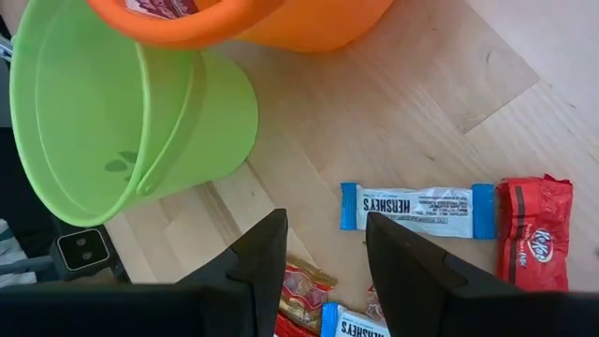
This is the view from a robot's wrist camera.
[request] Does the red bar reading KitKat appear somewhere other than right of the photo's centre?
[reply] No.
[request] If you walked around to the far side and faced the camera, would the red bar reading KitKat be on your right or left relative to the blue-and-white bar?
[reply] Left.
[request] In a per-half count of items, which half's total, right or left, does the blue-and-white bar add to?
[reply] Right.
